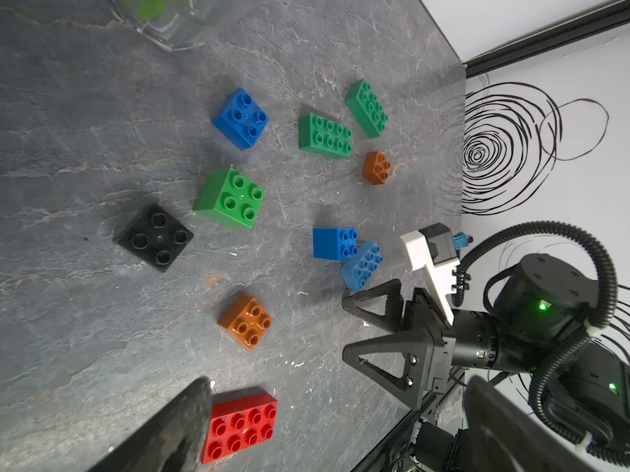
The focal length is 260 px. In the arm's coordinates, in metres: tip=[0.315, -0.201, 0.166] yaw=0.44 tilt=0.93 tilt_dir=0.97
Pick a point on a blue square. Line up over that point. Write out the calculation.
Blue square: pixel (334, 243)
Where the gripper would land: (175, 303)
Gap right in the picture ≈ 0.141 m
Gap up in the picture ≈ 0.036 m
Picture right, in the arm's axes = (cos(yaw), sin(yaw)) = (cos(0.44), sin(0.44)) = (0.905, 0.426)
Picture up, in the arm's axes = (-sin(yaw), cos(yaw)) = (-0.426, 0.905)
Move = gap right · picture right + gap up · picture up = 0.141 · (0.905, 0.426) + 0.036 · (-0.426, 0.905) = (0.112, 0.093) m
Target = tip + move = (0.315, -0.201) + (0.112, 0.093) = (0.427, -0.108) m
Distance to move = √(0.112² + 0.093²) = 0.146 m
Lined up already (within 0.02 m)? 0.146 ≥ 0.02, so no
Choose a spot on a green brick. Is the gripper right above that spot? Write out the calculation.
Green brick: pixel (229, 202)
Where the gripper would land: (175, 303)
Gap right in the picture ≈ 0.024 m
Gap up in the picture ≈ 0.070 m
Picture right, in the arm's axes = (cos(yaw), sin(yaw)) = (cos(0.44), sin(0.44)) = (0.905, 0.426)
Picture up, in the arm's axes = (-sin(yaw), cos(yaw)) = (-0.426, 0.905)
Move = gap right · picture right + gap up · picture up = 0.024 · (0.905, 0.426) + 0.070 · (-0.426, 0.905) = (-0.008, 0.074) m
Target = tip + move = (0.315, -0.201) + (-0.008, 0.074) = (0.307, -0.127) m
Distance to move = √((-0.008)² + 0.074²) = 0.074 m
Lined up (within 0.02 m)? 0.074 ≥ 0.02, so no
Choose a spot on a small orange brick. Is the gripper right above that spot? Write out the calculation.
Small orange brick: pixel (247, 321)
Where the gripper would land: (175, 303)
Gap right in the picture ≈ 0.047 m
Gap up in the picture ≈ -0.021 m
Picture right, in the arm's axes = (cos(yaw), sin(yaw)) = (cos(0.44), sin(0.44)) = (0.905, 0.426)
Picture up, in the arm's axes = (-sin(yaw), cos(yaw)) = (-0.426, 0.905)
Move = gap right · picture right + gap up · picture up = 0.047 · (0.905, 0.426) + (-0.021) · (-0.426, 0.905) = (0.051, 0.001) m
Target = tip + move = (0.315, -0.201) + (0.051, 0.001) = (0.366, -0.200) m
Distance to move = √(0.051² + 0.001²) = 0.051 m
Lined up (within 0.02 m)? 0.051 ≥ 0.02, so no
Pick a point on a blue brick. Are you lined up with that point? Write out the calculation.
Blue brick: pixel (242, 120)
Where the gripper would land: (175, 303)
Gap right in the picture ≈ 0.046 m
Gap up in the picture ≈ 0.134 m
Picture right, in the arm's axes = (cos(yaw), sin(yaw)) = (cos(0.44), sin(0.44)) = (0.905, 0.426)
Picture up, in the arm's axes = (-sin(yaw), cos(yaw)) = (-0.426, 0.905)
Move = gap right · picture right + gap up · picture up = 0.046 · (0.905, 0.426) + 0.134 · (-0.426, 0.905) = (-0.015, 0.141) m
Target = tip + move = (0.315, -0.201) + (-0.015, 0.141) = (0.300, -0.060) m
Distance to move = √((-0.015)² + 0.141²) = 0.142 m
Lined up (within 0.02 m)? 0.142 ≥ 0.02, so no
